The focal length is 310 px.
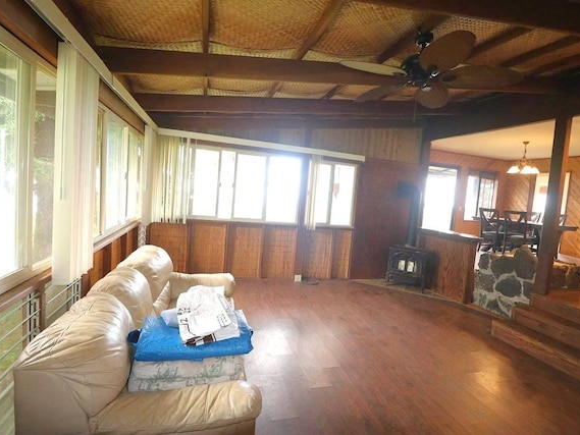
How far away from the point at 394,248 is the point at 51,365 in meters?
4.72

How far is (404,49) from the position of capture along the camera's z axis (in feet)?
8.13

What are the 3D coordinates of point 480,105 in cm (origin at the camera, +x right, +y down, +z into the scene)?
(268, -158, 431)

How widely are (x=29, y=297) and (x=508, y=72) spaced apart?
318 cm

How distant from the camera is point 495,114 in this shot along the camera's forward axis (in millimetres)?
4059

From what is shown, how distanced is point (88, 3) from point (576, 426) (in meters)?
4.00

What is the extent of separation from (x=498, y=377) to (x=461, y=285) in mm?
2030

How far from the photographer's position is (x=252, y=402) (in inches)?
51.7

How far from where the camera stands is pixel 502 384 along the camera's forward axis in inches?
98.5

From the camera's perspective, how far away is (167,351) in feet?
4.61

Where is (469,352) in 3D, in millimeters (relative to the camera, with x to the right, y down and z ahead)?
(1759, 1328, 3008)

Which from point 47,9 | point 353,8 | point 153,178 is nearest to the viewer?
point 47,9

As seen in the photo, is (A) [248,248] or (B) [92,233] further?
(A) [248,248]

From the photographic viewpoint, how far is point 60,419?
114 centimetres

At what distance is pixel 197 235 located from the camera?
4.78 metres

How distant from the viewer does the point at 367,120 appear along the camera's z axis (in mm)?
5075

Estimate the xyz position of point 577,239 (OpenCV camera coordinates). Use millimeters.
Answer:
(6316, 493, 6668)

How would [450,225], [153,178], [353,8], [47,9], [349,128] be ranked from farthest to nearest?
[450,225], [349,128], [153,178], [353,8], [47,9]

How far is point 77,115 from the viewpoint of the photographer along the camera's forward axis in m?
1.76

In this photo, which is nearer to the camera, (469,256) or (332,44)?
(332,44)

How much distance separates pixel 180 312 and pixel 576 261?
305 inches

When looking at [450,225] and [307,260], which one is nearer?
[307,260]

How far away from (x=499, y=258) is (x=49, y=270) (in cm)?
470
